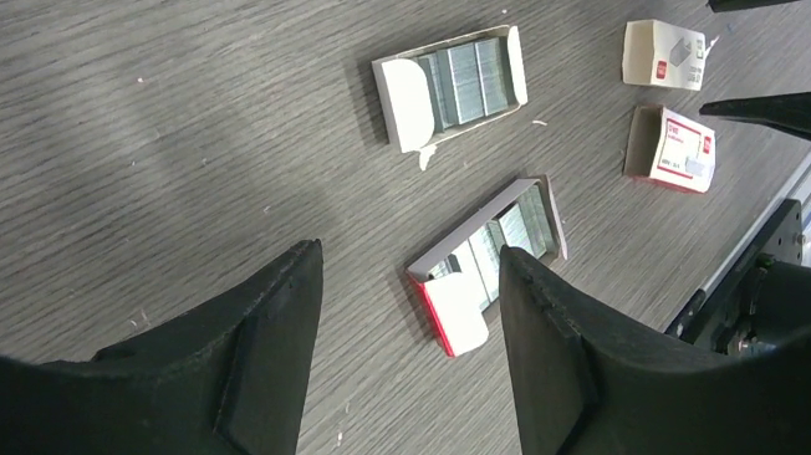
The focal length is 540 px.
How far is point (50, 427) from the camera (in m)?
0.04
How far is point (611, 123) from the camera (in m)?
0.27
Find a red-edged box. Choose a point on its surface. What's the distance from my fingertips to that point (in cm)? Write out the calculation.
Where the fingertips would meet: at (408, 254), depth ≈ 14.9 cm
Red-edged box: at (672, 142), depth ≈ 27.8 cm
Forward = object depth − fingertip depth = 27.8 − 14.9 = 12.9 cm
Right of the fingertips ≈ 13.5 cm
Down from the fingertips ≈ -4.3 cm
Straight-line distance = √(forward² + right² + down²) = √(12.9² + 13.5² + (-4.3)²) = 19.2 cm
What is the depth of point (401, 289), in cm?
19.8
